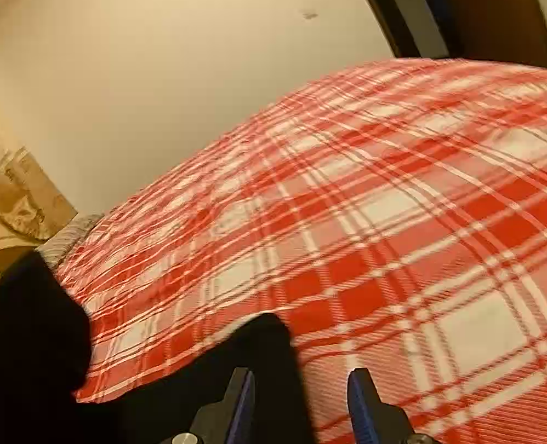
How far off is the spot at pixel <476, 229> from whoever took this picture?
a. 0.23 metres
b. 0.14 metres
a.

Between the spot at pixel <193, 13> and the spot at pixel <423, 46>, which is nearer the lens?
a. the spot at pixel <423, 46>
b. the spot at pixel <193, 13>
b.

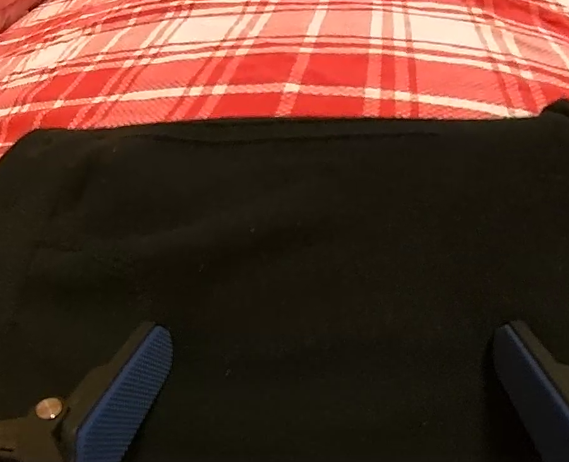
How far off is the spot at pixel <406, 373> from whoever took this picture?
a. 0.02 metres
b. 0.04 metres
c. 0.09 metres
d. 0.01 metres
c.

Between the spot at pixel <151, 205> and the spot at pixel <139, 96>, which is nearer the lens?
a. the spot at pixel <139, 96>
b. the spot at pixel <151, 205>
b.

